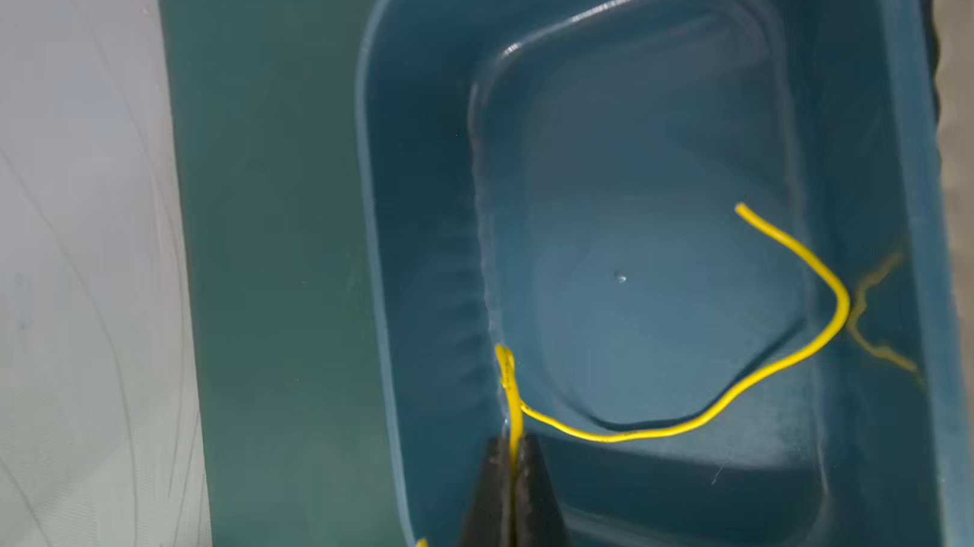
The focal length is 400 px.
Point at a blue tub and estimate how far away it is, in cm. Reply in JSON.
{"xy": [636, 59], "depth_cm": 16.6}
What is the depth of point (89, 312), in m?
0.368
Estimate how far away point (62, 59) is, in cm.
36.5
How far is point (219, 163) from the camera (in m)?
0.360
